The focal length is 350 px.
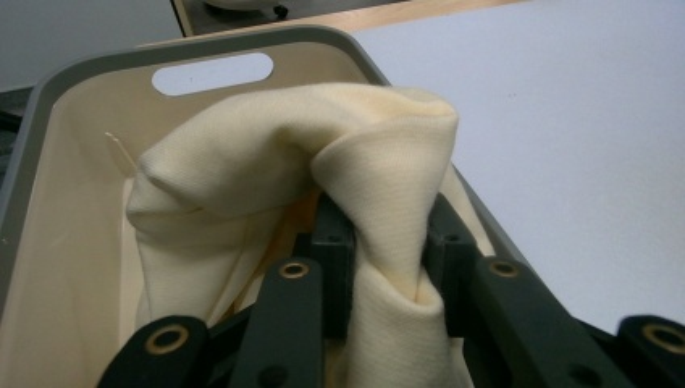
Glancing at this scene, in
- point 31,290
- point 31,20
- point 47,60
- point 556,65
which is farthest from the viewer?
point 47,60

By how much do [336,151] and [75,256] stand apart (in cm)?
16.1

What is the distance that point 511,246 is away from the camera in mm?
133

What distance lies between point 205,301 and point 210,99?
0.609 ft

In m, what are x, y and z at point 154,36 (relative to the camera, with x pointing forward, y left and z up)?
(1.230, 0.662, 0.556)

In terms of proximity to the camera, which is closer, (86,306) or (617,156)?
(86,306)

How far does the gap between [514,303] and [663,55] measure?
0.515m

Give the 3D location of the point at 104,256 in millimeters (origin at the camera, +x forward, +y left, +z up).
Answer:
(202, 138, -37)

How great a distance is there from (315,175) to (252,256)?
47 millimetres

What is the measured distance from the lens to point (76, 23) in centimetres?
111.8

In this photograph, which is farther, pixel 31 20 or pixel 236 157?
pixel 31 20

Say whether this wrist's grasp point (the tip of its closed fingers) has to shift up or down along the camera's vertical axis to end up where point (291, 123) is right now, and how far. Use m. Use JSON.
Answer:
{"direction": "up", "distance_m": 0.025}

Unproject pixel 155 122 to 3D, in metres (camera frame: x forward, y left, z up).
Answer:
(0.257, 0.137, 0.053)

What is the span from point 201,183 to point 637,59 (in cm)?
50.8

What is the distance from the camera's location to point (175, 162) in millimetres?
94

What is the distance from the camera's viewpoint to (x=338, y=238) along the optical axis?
7.9cm

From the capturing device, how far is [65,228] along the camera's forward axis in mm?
169

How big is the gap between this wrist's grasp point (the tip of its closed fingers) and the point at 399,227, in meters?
0.032

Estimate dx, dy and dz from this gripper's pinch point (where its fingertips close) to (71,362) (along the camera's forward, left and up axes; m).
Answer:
(0.037, 0.127, -0.066)

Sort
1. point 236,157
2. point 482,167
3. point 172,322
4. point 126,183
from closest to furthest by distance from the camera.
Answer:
point 172,322
point 236,157
point 126,183
point 482,167

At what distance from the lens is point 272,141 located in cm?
9.3

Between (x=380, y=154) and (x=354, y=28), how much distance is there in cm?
43.2

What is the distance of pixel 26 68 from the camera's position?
1158mm

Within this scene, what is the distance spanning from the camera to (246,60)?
0.373m

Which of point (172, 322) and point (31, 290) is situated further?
point (31, 290)

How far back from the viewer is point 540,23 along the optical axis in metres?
0.448

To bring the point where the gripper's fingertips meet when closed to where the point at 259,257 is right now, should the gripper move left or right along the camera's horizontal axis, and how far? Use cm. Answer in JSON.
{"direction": "left", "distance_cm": 4.0}
